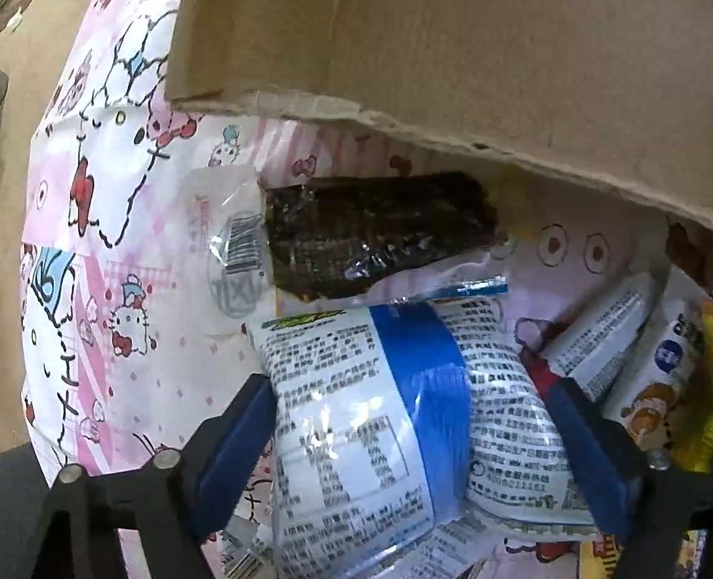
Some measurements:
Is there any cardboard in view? Yes, at the top.
Estimate how far from the lens the spot at <389, 239> is. (in m) Answer in JSON. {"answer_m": 0.147}
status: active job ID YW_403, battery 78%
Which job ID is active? The active job ID is YW_403.
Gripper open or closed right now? Open, jaws apart.
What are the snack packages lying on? They're on a pink and white cloth with a cartoon cat print.
